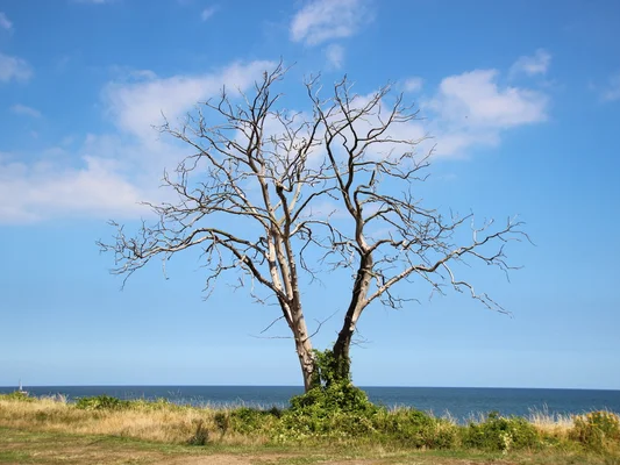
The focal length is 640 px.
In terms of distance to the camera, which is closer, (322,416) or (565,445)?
(565,445)

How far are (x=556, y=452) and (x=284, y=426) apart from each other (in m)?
6.72

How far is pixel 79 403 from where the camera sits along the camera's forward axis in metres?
22.3

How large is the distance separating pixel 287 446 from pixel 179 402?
39.5 ft

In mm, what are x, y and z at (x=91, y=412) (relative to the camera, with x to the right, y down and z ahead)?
(-7062, 5805, 20629)

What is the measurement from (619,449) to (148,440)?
1092cm

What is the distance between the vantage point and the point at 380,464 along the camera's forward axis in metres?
11.7

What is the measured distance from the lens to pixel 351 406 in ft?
56.7

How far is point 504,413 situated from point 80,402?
202 feet

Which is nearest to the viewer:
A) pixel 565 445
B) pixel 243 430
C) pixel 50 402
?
pixel 565 445

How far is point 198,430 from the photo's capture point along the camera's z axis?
16836mm

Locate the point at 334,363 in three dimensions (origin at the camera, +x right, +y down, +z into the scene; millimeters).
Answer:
(696, 3727, 18170)

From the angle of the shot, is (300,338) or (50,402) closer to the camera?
(300,338)

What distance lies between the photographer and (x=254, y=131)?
1979 centimetres

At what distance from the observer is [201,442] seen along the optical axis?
1568cm

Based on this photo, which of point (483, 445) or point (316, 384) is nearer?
point (483, 445)

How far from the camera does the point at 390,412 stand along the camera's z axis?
56.8 feet

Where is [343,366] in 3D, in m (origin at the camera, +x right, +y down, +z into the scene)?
(0.96, 3.83, 18.18)

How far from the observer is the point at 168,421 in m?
18.4

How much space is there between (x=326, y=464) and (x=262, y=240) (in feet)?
31.8

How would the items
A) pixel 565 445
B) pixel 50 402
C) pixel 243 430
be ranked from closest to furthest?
pixel 565 445, pixel 243 430, pixel 50 402

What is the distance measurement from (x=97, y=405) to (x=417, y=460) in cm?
1362

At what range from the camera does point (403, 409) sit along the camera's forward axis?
685 inches
